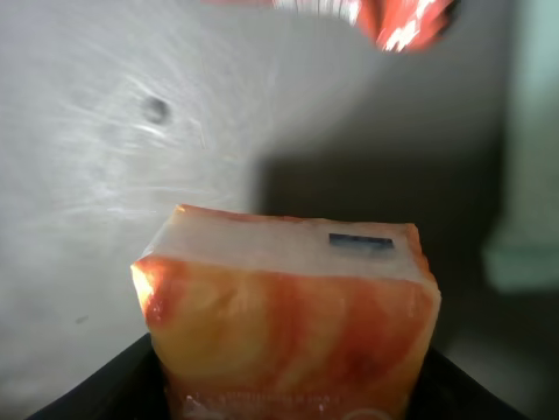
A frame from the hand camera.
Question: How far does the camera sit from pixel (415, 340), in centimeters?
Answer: Approx. 6.4 centimeters.

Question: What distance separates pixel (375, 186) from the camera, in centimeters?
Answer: Approx. 10.0 centimeters.

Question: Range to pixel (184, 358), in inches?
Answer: Approx. 2.7 inches.

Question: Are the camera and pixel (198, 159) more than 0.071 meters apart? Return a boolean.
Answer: True

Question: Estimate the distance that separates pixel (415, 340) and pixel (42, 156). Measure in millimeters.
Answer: Approx. 110 millimeters.

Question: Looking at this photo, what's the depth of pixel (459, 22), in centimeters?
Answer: Approx. 8.4 centimeters.

